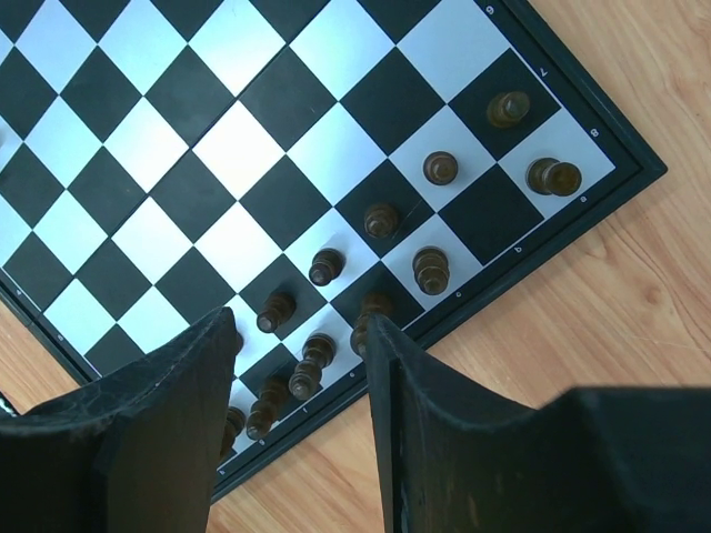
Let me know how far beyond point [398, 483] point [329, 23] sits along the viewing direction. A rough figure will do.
By about 13 cm.
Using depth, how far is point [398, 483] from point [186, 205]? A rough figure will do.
~20 cm
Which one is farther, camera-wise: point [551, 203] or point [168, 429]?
Point [551, 203] is the more distant one.
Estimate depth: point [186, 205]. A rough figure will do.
25 cm, roughly.
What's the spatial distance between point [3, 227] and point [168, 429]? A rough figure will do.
26 cm
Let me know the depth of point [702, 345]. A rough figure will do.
Looks like 25 cm.
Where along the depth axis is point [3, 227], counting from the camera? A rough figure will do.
Around 26 cm.
